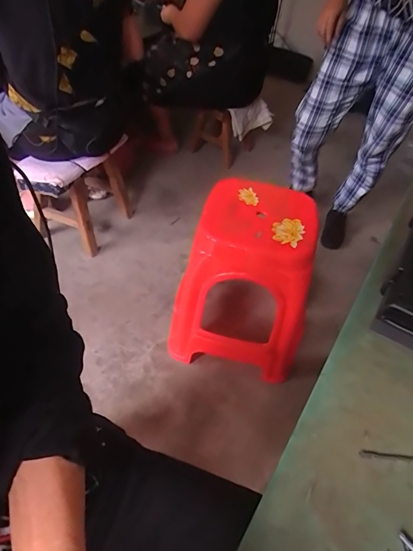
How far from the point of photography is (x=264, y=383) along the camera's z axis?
45.95 inches

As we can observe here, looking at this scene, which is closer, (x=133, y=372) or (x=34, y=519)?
(x=34, y=519)

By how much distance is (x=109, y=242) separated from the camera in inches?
62.51

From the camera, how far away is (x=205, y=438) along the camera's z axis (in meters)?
1.028

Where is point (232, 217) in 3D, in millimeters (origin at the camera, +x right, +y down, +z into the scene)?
(71, -157, 1003)

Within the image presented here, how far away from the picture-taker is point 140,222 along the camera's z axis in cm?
167.6

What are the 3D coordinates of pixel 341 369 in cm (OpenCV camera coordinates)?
(18.2, 12.6, 50.0)

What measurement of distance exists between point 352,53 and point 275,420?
4.160 feet

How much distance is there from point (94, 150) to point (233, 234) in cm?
57.4

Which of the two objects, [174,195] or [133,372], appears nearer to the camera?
[133,372]

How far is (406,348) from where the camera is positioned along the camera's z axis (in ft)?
1.750

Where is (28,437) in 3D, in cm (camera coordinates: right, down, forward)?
(-13.3, 12.1, 27.7)

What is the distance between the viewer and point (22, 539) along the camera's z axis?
251 mm

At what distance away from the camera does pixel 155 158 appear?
6.680 ft

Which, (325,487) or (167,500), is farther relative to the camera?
(167,500)

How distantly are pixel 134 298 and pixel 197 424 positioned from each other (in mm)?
523

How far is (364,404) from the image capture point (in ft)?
1.556

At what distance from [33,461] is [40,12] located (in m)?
1.129

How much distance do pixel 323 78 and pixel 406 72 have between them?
0.949 feet

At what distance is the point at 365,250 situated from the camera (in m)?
1.586

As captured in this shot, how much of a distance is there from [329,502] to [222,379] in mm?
727

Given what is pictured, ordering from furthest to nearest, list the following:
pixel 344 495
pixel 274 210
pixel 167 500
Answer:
pixel 274 210, pixel 167 500, pixel 344 495

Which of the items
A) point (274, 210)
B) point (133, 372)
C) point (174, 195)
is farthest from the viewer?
point (174, 195)
